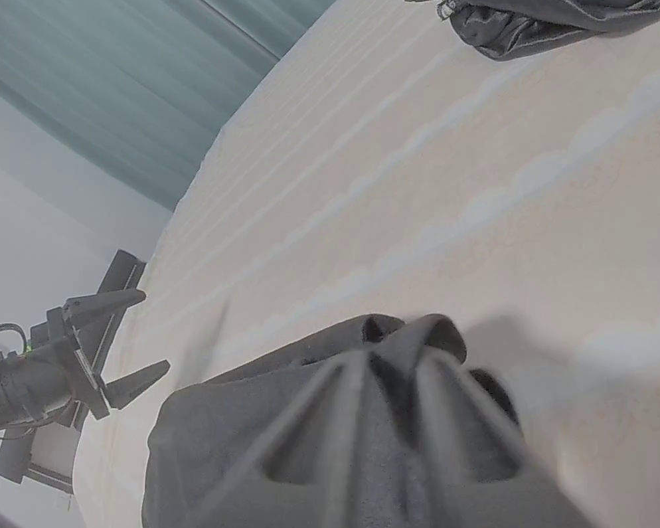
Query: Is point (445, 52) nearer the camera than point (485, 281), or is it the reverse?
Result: Point (485, 281).
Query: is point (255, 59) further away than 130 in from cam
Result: No.
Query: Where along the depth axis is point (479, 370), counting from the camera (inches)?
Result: 4.6 in.
